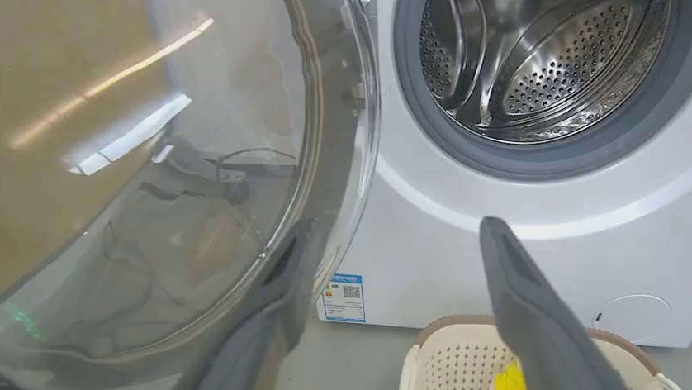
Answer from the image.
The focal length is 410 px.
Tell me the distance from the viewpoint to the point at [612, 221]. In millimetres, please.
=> 472
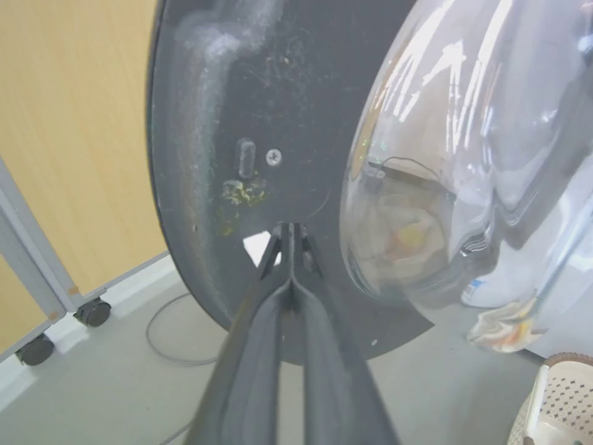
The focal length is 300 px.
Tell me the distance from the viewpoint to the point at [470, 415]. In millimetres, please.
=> 509
